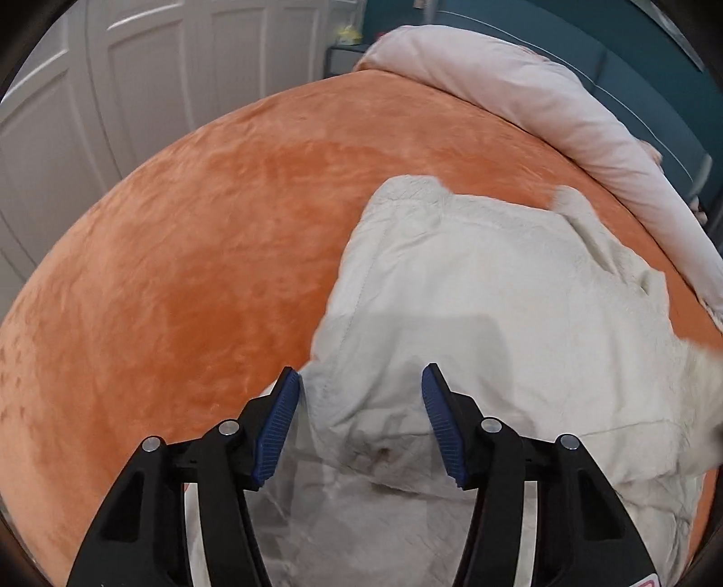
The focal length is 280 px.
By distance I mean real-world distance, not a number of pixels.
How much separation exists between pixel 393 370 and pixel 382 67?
80.6cm

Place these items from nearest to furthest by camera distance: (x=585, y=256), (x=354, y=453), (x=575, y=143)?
(x=354, y=453) → (x=585, y=256) → (x=575, y=143)

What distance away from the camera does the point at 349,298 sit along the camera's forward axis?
142 mm

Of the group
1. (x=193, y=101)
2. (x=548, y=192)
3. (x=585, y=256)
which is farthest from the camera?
(x=193, y=101)

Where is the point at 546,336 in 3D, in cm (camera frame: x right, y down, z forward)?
(11.2, 2.1, 14.4)

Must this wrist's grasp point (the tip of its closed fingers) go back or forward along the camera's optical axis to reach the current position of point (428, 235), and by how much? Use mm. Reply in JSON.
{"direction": "forward", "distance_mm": 36}

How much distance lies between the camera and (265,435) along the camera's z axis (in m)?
0.074

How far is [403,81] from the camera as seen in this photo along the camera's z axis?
0.534 meters

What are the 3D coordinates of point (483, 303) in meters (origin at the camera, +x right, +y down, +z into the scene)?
(0.068, 0.000, 0.149)

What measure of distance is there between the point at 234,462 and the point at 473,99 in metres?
0.792

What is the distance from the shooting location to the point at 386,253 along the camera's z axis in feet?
0.513

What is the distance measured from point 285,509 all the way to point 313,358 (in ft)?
0.251

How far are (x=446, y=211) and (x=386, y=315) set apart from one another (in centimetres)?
9.3

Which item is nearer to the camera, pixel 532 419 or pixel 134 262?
pixel 532 419

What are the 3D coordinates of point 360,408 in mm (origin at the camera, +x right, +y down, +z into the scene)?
(-2, 47, 117)

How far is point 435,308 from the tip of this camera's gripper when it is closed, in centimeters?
5.1

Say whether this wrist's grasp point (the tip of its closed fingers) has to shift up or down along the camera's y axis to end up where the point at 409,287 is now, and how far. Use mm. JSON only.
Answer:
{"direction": "up", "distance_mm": 43}

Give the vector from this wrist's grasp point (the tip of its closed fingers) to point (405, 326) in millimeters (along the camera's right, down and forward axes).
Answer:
(21, -23, 7)

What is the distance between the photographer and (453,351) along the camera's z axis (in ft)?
0.442

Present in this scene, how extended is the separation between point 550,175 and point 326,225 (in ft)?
1.452

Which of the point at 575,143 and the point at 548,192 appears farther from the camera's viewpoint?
the point at 575,143

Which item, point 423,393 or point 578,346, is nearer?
point 423,393

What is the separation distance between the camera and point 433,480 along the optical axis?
105 mm

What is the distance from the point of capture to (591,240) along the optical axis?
0.202 meters

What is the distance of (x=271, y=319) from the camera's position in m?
0.161

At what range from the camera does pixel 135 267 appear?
15.8cm

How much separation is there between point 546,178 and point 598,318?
0.345 m
